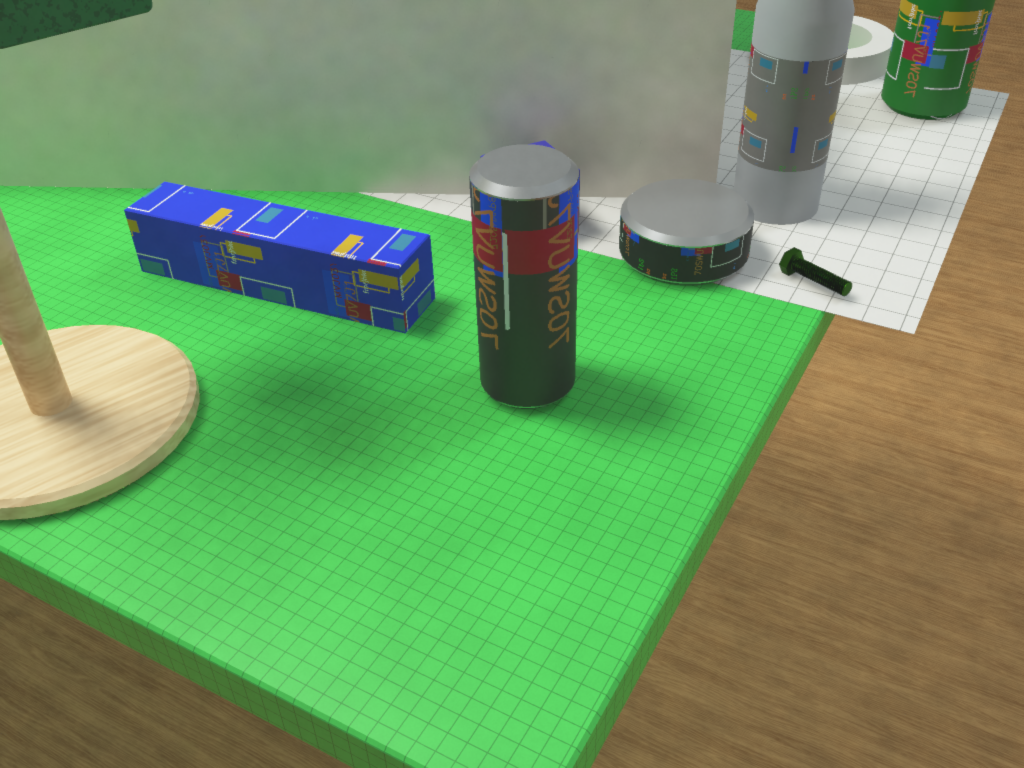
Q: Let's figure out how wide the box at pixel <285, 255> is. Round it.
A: 0.06 m
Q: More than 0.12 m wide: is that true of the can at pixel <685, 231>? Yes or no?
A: No
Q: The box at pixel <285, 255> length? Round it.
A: 0.20 m
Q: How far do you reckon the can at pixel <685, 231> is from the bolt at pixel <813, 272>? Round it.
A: 0.08 m
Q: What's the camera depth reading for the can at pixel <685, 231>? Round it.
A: 0.63 m
